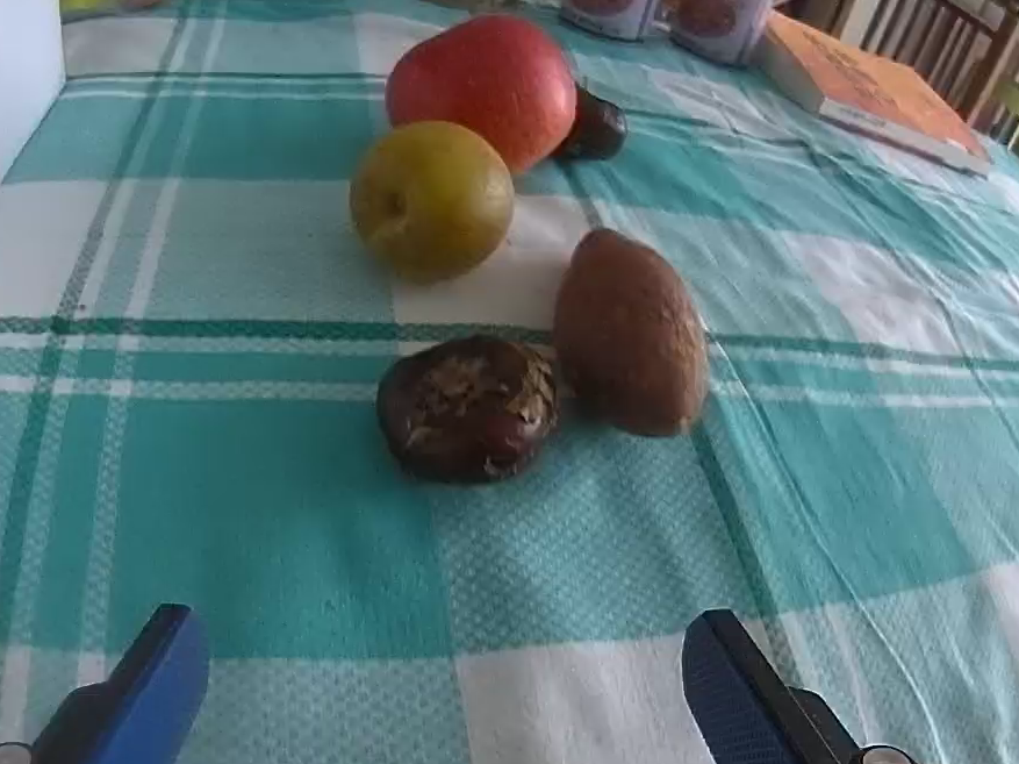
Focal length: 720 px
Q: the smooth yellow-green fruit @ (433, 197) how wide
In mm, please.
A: Roughly 47 mm.
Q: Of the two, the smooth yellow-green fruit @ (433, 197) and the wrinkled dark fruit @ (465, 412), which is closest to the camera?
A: The wrinkled dark fruit.
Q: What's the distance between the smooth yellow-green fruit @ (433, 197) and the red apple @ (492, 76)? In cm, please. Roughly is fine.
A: Roughly 6 cm.
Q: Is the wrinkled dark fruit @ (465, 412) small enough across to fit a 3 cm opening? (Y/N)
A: N.
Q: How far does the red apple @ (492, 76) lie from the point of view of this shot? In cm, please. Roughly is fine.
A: Roughly 22 cm.
